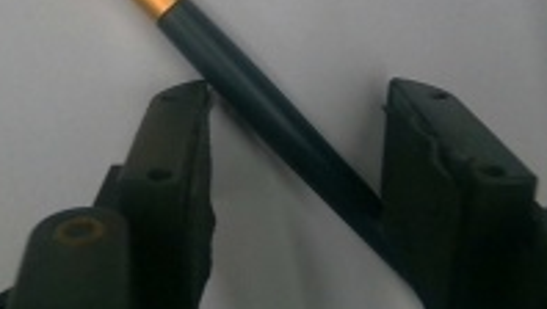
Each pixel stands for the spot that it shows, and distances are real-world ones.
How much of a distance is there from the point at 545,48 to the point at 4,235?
107 millimetres

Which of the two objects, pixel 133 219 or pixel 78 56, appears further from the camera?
pixel 78 56

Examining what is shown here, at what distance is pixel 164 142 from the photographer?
77mm

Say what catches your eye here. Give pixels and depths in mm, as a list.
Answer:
- makeup brush [214,56]: 103 mm

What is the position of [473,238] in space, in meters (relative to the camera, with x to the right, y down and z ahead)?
(0.023, 0.010, 0.073)

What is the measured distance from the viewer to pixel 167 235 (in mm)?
70

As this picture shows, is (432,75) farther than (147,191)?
Yes

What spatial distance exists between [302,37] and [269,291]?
0.05m

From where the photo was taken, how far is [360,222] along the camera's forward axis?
11.5 centimetres

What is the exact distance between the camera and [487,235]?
0.07m

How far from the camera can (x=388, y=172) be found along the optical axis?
100 mm

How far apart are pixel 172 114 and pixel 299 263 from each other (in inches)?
1.81

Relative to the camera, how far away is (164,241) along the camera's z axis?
0.229 feet

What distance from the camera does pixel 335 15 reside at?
4.25 inches

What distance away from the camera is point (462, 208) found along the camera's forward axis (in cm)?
7.3

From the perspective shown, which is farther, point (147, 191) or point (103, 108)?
point (103, 108)

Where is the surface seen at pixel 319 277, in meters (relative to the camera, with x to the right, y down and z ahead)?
(0.008, 0.023, 0.117)

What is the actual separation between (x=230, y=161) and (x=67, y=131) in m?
0.03
